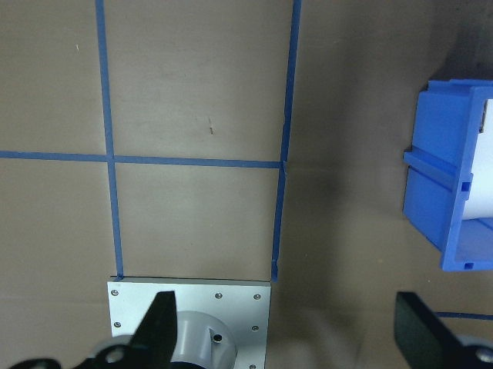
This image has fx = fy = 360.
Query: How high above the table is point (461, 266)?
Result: It's 14.0 cm up.
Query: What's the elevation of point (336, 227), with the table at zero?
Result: It's 0.0 cm up.
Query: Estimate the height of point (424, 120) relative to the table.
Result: Its height is 2.8 cm.
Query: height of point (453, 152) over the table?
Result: It's 10.6 cm up.
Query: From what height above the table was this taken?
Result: It's 48.2 cm up.
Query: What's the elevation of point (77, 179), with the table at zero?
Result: It's 0.0 cm up.
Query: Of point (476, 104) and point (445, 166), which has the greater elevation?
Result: It's point (476, 104).
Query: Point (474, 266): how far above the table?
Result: Its height is 14.0 cm.
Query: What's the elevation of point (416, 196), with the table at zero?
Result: It's 4.1 cm up.
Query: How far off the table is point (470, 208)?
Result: It's 2.2 cm up.
